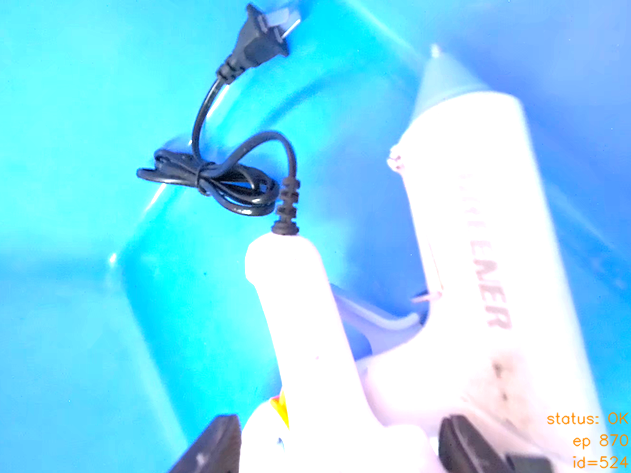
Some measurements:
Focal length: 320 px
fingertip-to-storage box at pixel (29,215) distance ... 233 millimeters
